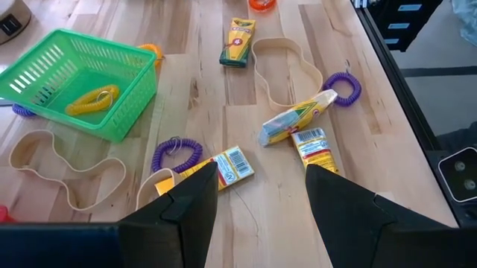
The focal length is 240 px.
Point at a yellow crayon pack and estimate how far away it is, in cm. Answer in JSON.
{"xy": [234, 55], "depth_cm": 33.4}
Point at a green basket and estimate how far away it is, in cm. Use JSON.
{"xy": [77, 62], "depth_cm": 33.6}
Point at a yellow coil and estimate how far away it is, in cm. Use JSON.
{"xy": [86, 104], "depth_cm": 30.0}
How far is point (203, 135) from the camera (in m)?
0.29
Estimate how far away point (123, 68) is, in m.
0.32
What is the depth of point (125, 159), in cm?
27.4
